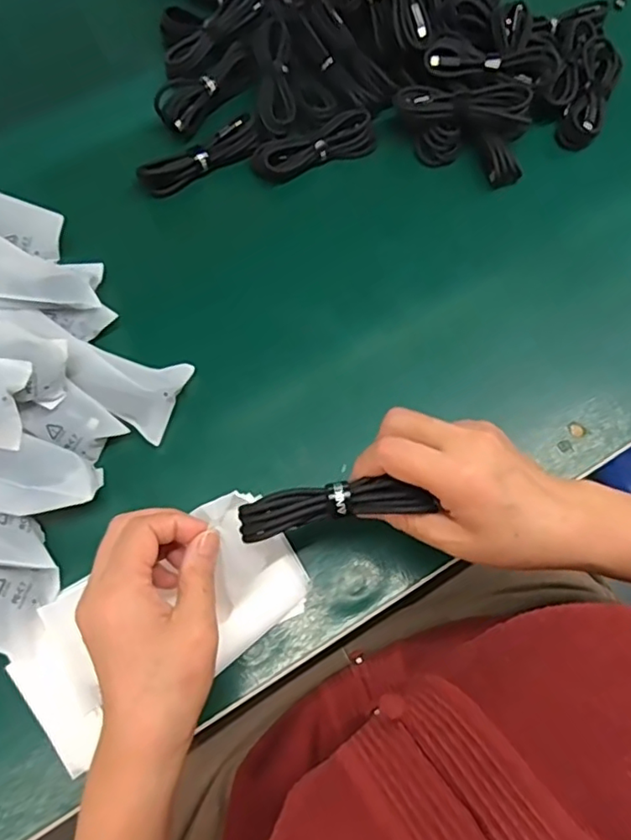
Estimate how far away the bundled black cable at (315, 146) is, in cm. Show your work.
Edge pixels: (251, 168), (373, 127)
True size: about 11.1 cm
Apparent size = sqrt((373 - 251)^2 + (168 - 127)^2) = 129 px
Focal length: about 580 px
Depth = focal length * true size / apparent size = 580 * 11.1 / 129 = 49.9 cm
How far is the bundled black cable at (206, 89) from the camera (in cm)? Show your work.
Edge pixels: (164, 124), (248, 50)
True size: about 10.0 cm
Apparent size = sqrt((248 - 164)^2 + (124 - 50)^2) = 112 px
Depth = focal length * true size / apparent size = 580 * 10.0 / 112 = 51.8 cm
